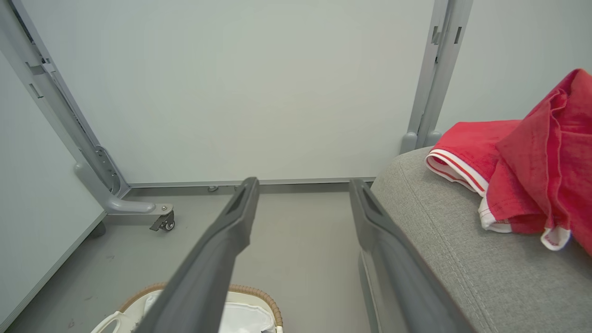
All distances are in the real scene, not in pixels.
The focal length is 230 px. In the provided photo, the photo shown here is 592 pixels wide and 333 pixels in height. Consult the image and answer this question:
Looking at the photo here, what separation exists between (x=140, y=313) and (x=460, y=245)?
0.518 metres

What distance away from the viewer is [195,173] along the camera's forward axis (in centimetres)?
75.9

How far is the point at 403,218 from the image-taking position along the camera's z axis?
0.308 m

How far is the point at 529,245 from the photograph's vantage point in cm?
20.7

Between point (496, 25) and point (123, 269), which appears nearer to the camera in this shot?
point (496, 25)

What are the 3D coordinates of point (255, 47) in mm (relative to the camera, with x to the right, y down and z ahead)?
(-97, -285, 537)

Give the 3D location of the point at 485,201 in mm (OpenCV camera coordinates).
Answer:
(201, 37, 234)

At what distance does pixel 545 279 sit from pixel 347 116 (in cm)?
50.7

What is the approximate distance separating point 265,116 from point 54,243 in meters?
0.623

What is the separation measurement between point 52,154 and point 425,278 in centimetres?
79.8

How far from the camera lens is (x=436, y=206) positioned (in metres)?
0.282

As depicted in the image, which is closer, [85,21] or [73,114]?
[85,21]

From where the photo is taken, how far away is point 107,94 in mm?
611

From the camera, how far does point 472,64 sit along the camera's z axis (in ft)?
1.759

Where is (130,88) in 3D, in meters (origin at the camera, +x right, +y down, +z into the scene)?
(-0.449, -0.212, 0.602)

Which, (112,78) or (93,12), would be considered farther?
(112,78)

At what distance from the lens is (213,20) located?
0.506 meters

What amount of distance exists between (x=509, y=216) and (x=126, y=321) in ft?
1.882

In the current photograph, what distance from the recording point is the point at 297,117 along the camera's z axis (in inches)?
24.93

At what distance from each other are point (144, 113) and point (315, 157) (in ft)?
1.698

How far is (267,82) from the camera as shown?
1.911 feet
